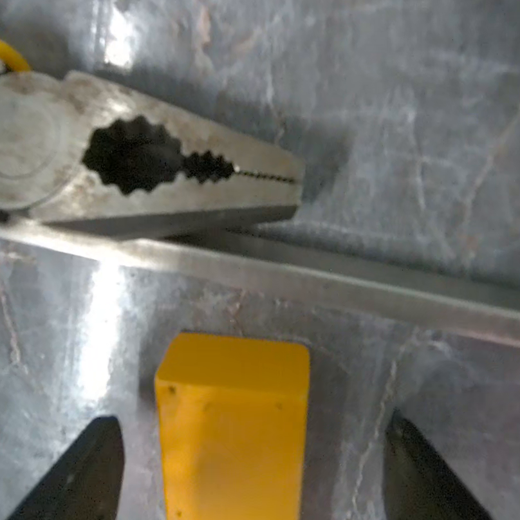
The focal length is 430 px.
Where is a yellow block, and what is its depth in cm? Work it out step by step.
Pixel: (230, 383)
Edge pixels: (163, 465), (302, 465)
Size in the image = 302 - 163 = 139 px
Physical size ≈ 2.8 cm
Distance = focal length × physical size / size in the image = 430 × 2.8 / 139 = 8.7 cm
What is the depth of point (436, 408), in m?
0.092
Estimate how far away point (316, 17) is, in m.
0.071
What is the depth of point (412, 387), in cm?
9.1
